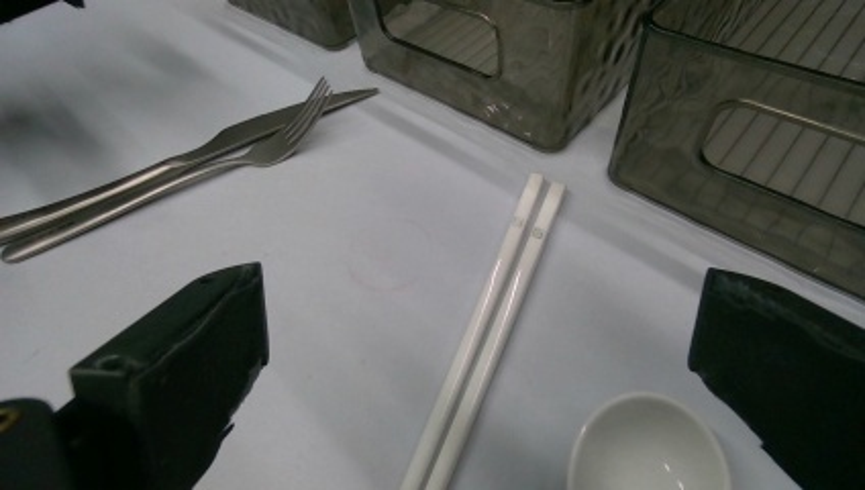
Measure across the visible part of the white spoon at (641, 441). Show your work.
True size ≈ 4.0 cm
Opposite edges: (574, 441), (717, 441)
Size in pixels = 717 - 574 = 143 px
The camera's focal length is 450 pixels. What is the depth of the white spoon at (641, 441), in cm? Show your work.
Distance from the camera = focal length × true size / size in pixels = 450 × 4.0 / 143 = 12.6 cm
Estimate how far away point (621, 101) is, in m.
0.24
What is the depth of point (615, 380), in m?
0.16
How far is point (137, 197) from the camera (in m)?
0.24
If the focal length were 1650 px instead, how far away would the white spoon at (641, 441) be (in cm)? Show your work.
Distance from the camera = focal length × true size / size in pixels = 1650 × 4.0 / 143 = 46.2 cm
